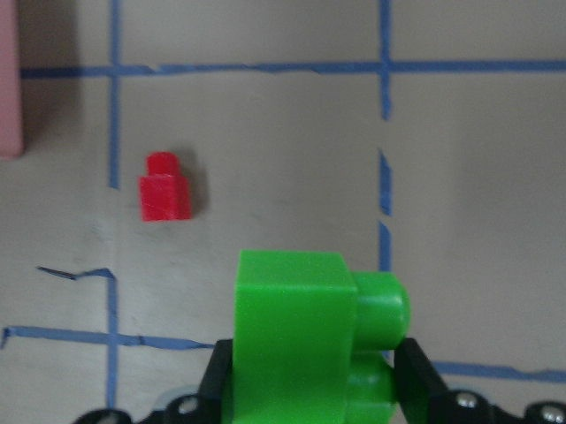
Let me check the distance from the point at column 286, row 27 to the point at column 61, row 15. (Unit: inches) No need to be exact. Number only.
8
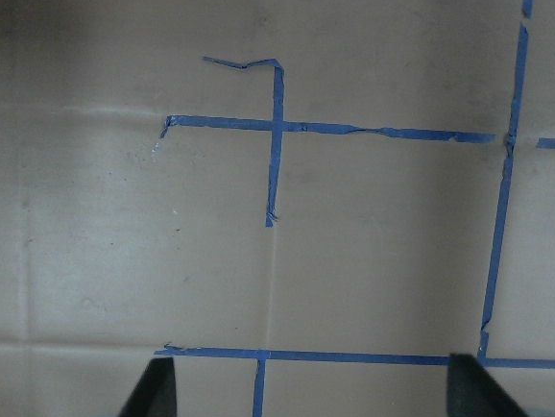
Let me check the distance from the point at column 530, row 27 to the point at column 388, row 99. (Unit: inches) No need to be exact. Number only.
6
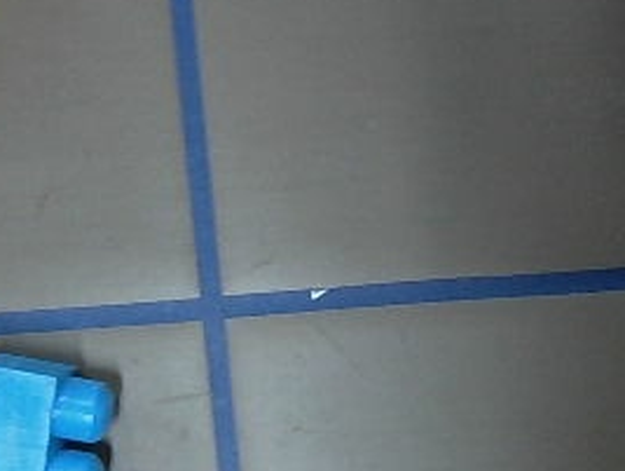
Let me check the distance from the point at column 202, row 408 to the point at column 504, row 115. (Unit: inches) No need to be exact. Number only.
7
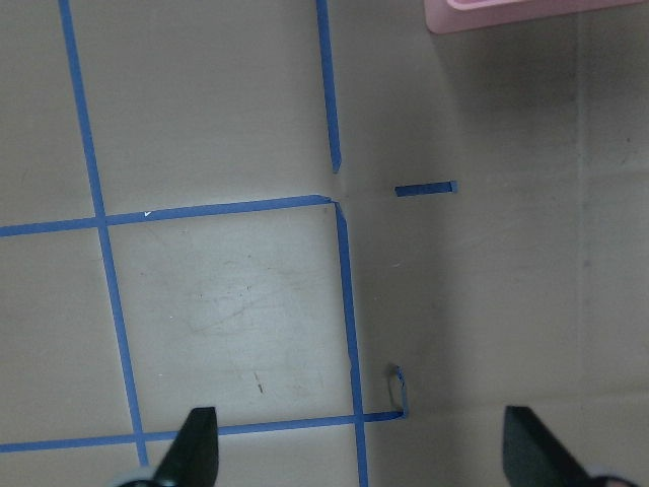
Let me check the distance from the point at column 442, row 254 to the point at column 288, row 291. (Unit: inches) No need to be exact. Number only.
6
